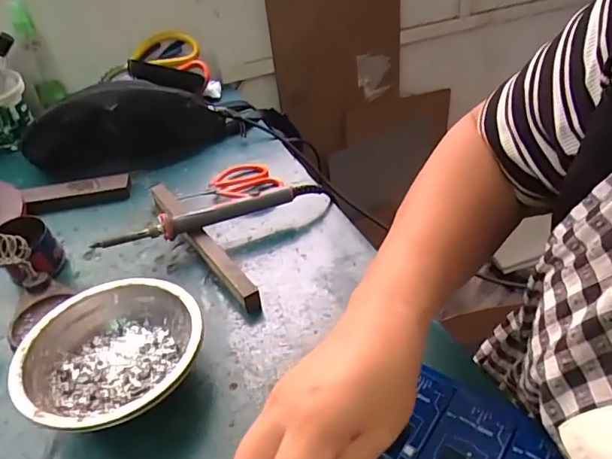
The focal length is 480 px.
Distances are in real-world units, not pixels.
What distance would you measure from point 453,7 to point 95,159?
0.70 m

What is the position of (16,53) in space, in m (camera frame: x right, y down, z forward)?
(-0.383, -0.233, 0.641)

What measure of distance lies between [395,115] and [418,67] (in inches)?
3.81

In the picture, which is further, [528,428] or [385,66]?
[385,66]

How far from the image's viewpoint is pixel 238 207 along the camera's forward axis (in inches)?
19.31

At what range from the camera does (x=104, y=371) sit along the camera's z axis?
35.9cm

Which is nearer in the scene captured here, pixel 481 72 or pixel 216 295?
pixel 216 295

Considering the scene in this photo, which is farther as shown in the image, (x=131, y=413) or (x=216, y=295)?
(x=216, y=295)

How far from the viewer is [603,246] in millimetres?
224

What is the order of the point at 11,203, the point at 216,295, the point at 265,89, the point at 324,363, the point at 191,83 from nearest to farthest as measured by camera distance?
1. the point at 324,363
2. the point at 216,295
3. the point at 11,203
4. the point at 191,83
5. the point at 265,89

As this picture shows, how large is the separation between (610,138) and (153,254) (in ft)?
1.33

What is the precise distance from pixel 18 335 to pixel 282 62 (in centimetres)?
61.4

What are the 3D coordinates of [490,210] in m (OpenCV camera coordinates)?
(0.126, -0.013, 0.331)

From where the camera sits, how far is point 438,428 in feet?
1.00

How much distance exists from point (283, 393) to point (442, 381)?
0.448 ft

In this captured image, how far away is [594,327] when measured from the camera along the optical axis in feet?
0.72

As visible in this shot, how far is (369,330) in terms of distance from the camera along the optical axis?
0.833 ft

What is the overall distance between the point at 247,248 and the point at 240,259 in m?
0.02

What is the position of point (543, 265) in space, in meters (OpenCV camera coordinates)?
(0.129, 0.019, 0.264)

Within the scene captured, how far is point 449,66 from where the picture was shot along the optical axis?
0.92m

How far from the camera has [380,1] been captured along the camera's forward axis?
0.84 m

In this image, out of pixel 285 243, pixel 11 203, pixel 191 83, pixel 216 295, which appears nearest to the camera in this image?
pixel 216 295

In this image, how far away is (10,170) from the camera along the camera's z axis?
67.9 cm
